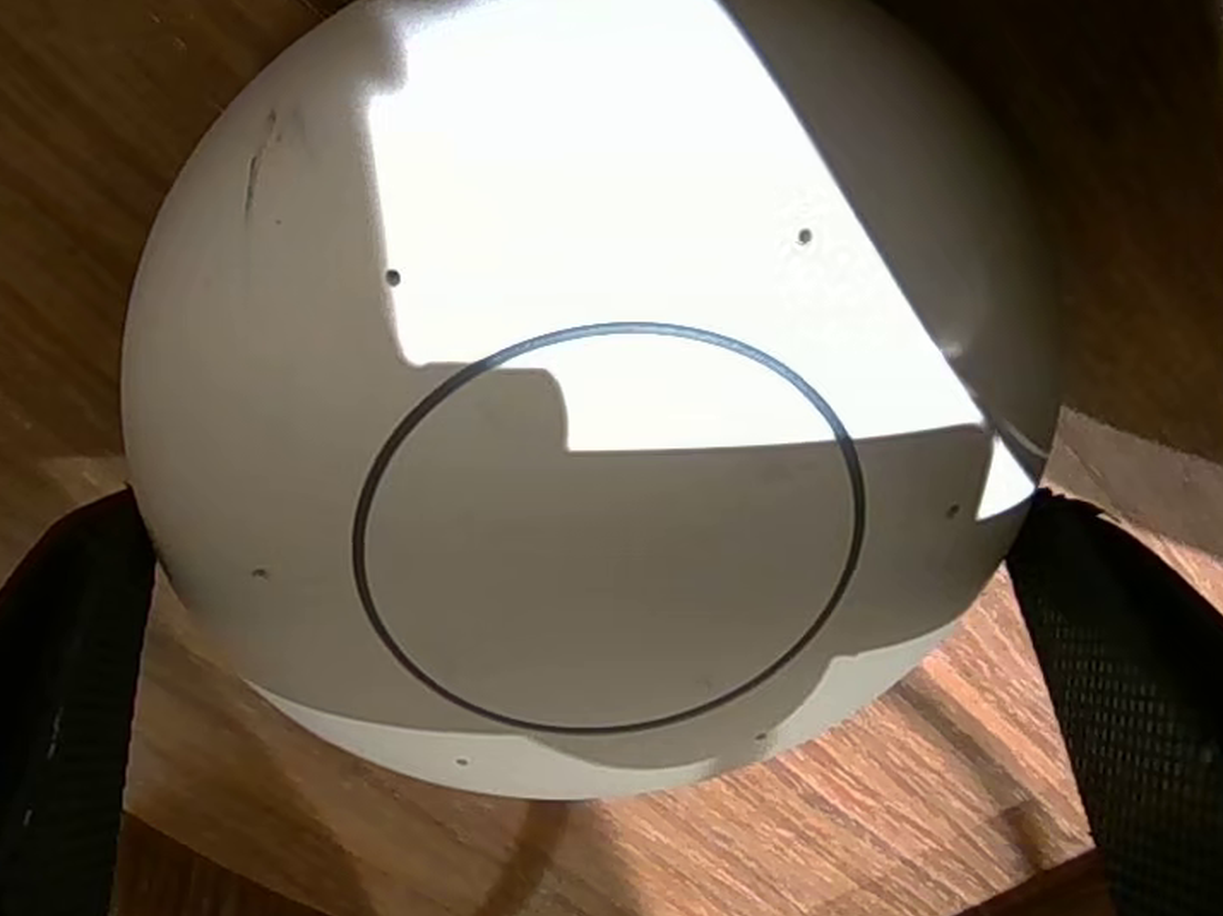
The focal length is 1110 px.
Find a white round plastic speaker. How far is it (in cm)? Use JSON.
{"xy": [588, 380], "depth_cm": 8.8}
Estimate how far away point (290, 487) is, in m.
0.095
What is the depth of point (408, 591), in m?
0.098
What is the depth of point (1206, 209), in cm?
13.3
